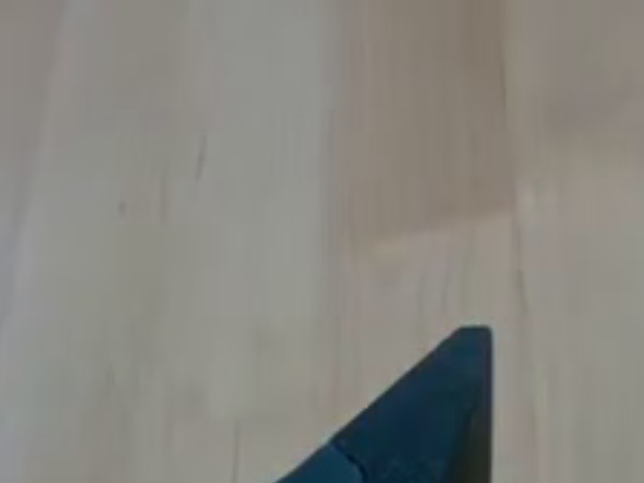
- At what distance from the camera does pixel 24,234 appear?
A) 0.601 meters B) 0.125 meters C) 0.274 meters
- C) 0.274 meters
- What's the range from the camera to pixel 240,455?
A) 0.211 meters B) 0.102 meters
- A) 0.211 meters
- Checking: how far is pixel 182,64 from my camera right now?
A) 0.167 meters B) 0.063 meters C) 0.103 meters D) 0.270 meters
- D) 0.270 meters
- How far is pixel 240,455 away from pixel 507,4?
A) 0.122 meters B) 0.207 meters
- A) 0.122 meters
